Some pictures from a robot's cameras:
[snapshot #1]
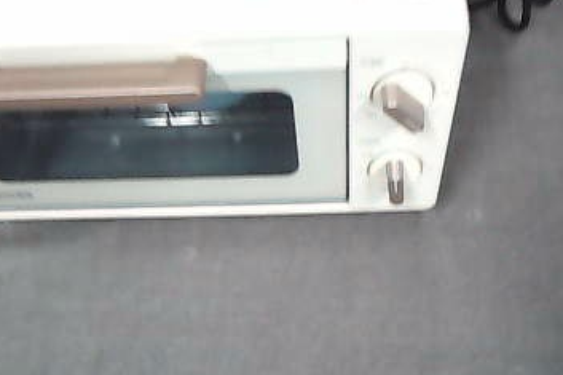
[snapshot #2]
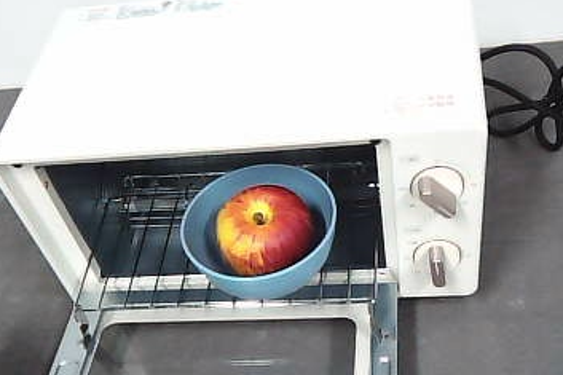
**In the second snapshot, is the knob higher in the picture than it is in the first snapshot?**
No

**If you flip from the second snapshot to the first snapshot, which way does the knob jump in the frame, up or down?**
Up

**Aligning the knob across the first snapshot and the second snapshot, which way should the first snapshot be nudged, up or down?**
Down

